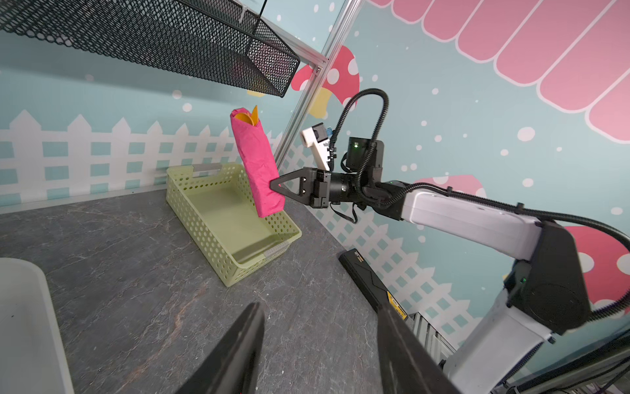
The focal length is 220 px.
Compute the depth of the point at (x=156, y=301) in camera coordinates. 0.383 m
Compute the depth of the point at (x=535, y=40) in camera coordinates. 0.491 m
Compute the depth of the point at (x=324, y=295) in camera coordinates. 0.583 m
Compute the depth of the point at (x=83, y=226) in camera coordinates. 0.409 m
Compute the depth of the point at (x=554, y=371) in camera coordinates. 0.563 m
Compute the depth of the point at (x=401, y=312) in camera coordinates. 0.652 m
